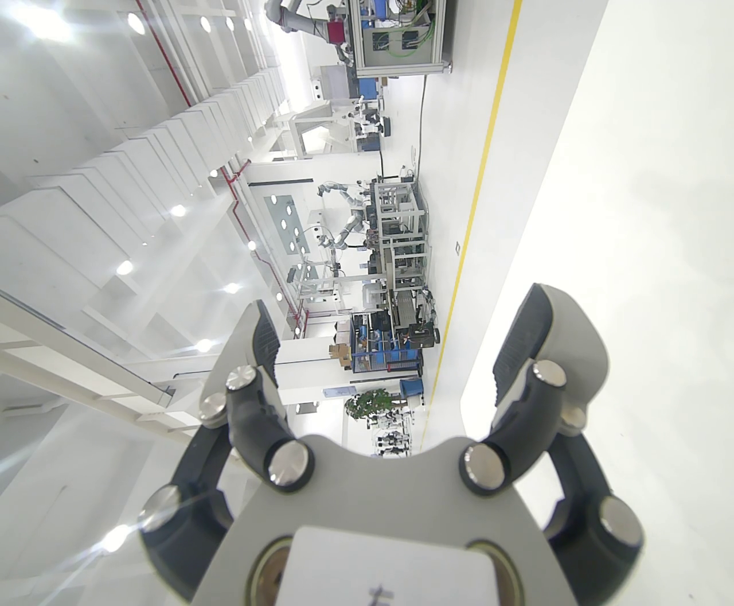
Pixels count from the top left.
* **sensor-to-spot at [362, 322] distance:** 18 feet
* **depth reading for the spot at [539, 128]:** 5 feet
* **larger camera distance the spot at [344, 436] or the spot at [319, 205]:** The spot at [344, 436]
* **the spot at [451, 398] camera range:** 12 feet
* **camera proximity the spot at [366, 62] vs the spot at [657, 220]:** The spot at [657, 220]
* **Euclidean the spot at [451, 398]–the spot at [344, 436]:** 15 feet
